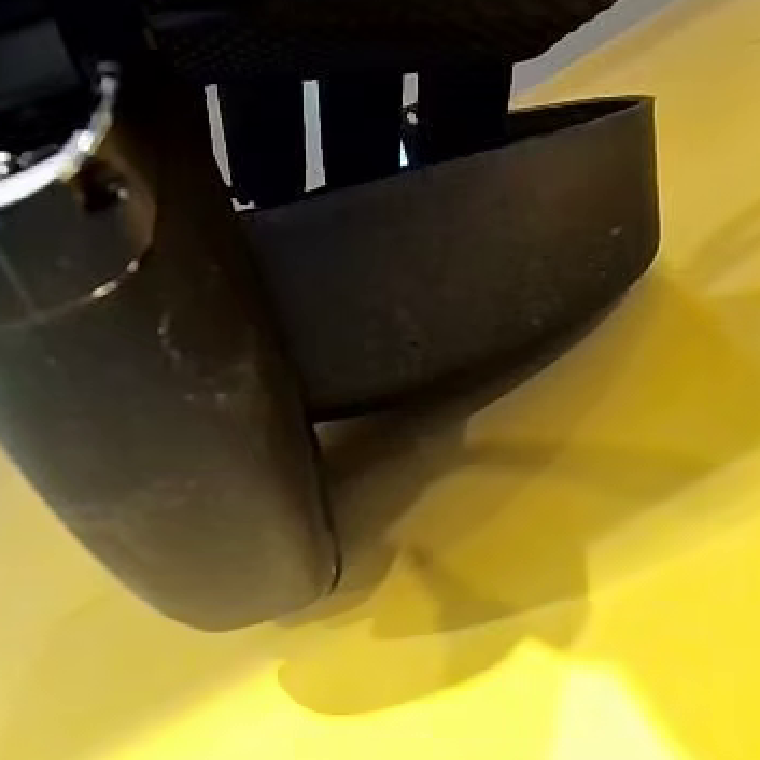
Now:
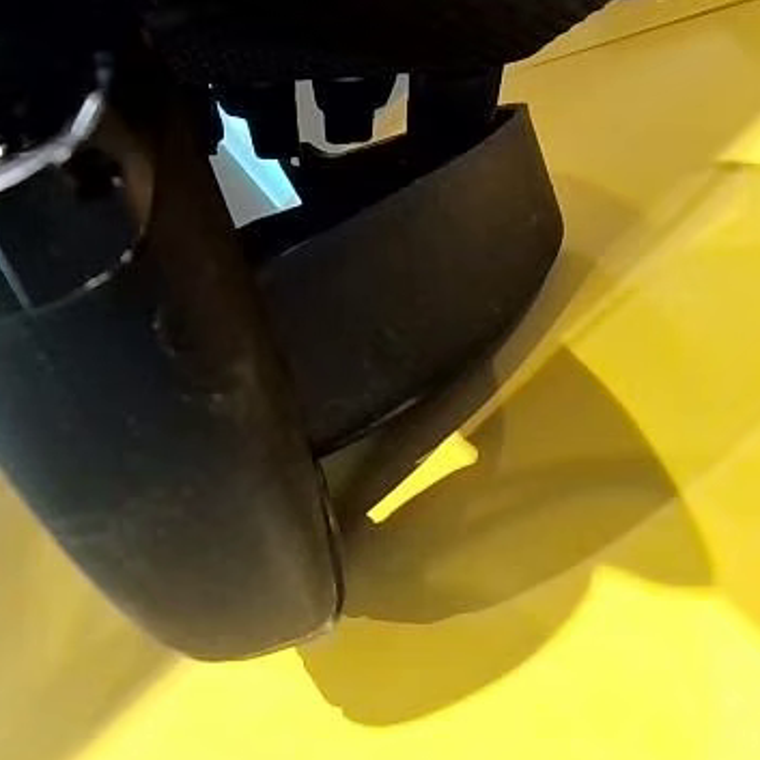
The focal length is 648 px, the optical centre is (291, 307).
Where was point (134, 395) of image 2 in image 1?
on the gripper
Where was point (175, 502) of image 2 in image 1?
on the gripper
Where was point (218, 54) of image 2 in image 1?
on the gripper
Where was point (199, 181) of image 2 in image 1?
on the gripper
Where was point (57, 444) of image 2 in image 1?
on the gripper
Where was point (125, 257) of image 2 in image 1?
on the gripper
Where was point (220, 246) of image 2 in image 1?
on the gripper
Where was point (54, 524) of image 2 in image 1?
on the gripper
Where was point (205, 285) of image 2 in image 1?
on the gripper
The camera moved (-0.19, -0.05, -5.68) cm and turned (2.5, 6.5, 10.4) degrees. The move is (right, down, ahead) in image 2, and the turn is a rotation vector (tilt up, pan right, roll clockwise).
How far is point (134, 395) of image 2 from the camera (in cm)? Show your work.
In image 1: it moves with the camera, so can't triangulate
Estimated depth: about 6.1 cm
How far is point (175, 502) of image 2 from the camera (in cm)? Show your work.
In image 1: it moves with the camera, so can't triangulate
Estimated depth: about 6.9 cm
